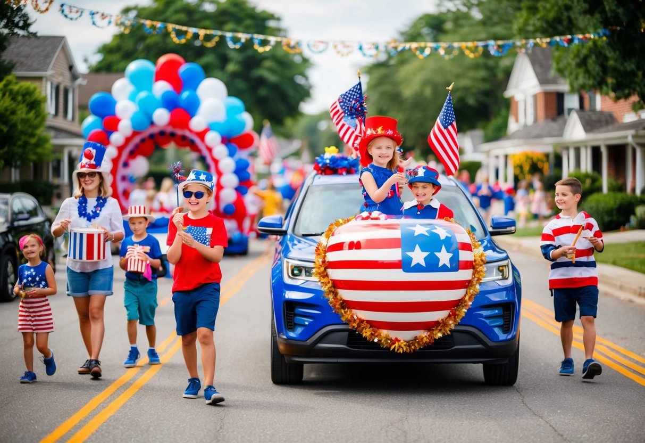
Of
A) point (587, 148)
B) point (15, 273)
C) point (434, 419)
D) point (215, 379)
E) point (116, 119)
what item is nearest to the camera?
point (434, 419)

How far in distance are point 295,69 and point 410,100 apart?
378 inches

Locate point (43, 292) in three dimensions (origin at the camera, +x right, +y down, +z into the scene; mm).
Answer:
(-2388, 604, 7266)

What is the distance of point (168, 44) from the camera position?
2063 inches

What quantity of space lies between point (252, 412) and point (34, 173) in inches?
1399

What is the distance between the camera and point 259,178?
7700 cm

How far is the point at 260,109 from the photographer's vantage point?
5519cm

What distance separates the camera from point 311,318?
651cm

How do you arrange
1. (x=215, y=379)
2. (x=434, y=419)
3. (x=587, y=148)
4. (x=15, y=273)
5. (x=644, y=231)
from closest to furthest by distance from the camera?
(x=434, y=419), (x=215, y=379), (x=15, y=273), (x=644, y=231), (x=587, y=148)

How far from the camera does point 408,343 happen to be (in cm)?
620

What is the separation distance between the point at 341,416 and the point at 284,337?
851mm

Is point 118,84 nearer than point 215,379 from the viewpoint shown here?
No

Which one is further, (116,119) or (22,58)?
(22,58)

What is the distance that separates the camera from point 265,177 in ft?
234

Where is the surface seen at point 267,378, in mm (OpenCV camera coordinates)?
(-482, 1365, 7387)

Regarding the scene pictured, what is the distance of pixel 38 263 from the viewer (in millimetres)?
7410

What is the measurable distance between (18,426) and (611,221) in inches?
903

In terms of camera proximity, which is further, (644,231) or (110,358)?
(644,231)

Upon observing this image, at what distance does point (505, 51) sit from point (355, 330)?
13642 mm

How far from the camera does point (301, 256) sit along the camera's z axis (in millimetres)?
6793

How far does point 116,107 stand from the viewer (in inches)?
817

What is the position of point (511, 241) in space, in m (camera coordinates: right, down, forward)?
(5.49, 0.60, 24.66)

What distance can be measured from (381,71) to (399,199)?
60135mm
